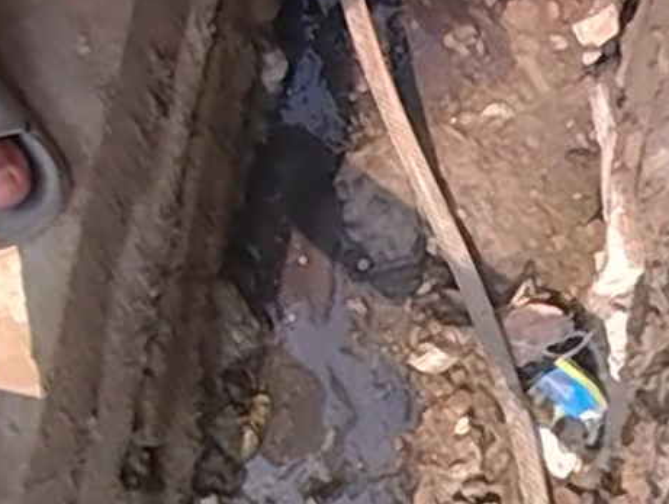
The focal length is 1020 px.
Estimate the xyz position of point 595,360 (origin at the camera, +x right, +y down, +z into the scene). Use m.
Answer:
(0.215, 0.090, 0.841)

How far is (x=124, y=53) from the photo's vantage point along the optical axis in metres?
0.596

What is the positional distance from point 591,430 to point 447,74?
34.0cm

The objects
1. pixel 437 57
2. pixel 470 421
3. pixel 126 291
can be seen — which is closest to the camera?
pixel 126 291

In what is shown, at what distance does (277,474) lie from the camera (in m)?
0.874

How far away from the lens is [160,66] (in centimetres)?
63.3

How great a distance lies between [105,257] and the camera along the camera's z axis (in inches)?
23.85

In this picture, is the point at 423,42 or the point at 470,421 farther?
the point at 423,42

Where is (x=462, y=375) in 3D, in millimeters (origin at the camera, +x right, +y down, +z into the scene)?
(109, 105, 871)

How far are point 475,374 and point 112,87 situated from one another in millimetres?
423

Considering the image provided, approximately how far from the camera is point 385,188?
0.920 m

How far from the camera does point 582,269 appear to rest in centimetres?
89.0

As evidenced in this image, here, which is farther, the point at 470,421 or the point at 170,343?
the point at 470,421

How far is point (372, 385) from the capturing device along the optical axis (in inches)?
35.17

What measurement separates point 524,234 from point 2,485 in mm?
519

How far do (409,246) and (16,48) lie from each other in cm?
42.1

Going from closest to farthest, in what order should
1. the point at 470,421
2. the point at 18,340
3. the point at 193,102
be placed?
the point at 18,340
the point at 193,102
the point at 470,421

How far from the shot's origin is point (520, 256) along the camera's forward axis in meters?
0.901

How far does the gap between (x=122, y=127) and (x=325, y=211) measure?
34.0 centimetres

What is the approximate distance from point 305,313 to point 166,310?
0.200 metres

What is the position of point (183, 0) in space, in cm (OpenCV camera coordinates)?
(-9.9, -16.4, 67.3)

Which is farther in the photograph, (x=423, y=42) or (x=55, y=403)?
(x=423, y=42)

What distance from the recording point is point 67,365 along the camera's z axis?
1.870 feet
